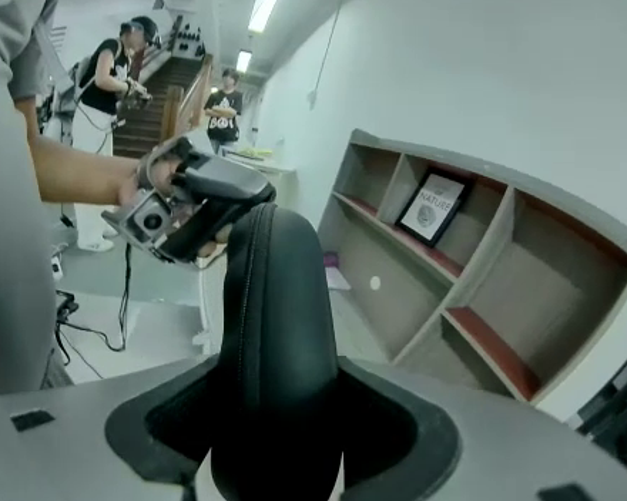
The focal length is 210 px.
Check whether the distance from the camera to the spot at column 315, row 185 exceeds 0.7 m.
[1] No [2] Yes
[2] Yes
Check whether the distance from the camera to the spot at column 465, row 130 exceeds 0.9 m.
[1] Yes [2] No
[2] No
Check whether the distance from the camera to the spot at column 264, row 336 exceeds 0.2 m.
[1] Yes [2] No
[2] No
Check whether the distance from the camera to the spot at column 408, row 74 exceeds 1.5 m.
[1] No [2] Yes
[1] No
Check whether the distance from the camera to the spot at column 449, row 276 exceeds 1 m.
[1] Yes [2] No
[2] No
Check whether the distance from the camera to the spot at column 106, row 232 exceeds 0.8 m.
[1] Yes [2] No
[1] Yes
